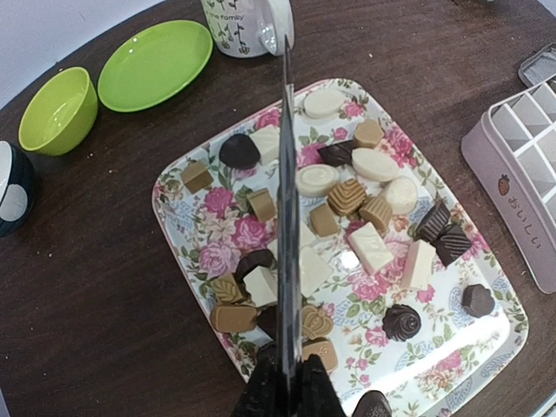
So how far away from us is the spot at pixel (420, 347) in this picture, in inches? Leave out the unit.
7.6

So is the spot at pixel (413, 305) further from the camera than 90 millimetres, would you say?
Yes

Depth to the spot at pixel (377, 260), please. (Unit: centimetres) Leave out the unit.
20.2

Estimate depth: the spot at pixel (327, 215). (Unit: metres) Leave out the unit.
0.208

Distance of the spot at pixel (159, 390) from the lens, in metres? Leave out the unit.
0.203

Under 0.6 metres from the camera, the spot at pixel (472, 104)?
Yes

